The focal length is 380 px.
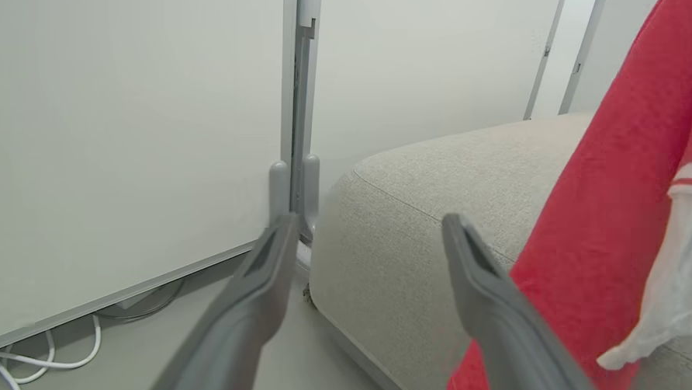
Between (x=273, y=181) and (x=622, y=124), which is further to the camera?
(x=273, y=181)

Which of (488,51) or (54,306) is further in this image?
(488,51)

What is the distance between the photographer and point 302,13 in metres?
0.662

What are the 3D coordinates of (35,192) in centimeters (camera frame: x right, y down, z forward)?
(-39.4, -0.3, 50.4)

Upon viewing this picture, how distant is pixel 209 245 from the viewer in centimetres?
71.9

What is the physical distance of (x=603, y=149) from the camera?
20.9cm

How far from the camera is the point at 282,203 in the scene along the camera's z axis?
790 mm

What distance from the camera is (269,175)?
74.8cm

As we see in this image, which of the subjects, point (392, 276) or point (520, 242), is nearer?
point (520, 242)

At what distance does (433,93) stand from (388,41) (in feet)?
0.788

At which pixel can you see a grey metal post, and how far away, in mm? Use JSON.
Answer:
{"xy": [305, 85], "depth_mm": 718}

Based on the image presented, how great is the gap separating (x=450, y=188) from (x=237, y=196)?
0.427 m

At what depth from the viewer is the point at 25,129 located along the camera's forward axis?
0.471m

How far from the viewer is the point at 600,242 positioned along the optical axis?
212 millimetres

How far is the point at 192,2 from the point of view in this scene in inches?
21.24

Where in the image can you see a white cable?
[15, 380]

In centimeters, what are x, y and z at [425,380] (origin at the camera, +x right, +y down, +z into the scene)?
(8.9, 20.9, 41.7)

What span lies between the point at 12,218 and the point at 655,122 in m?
0.667

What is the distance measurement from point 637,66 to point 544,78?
1380 mm
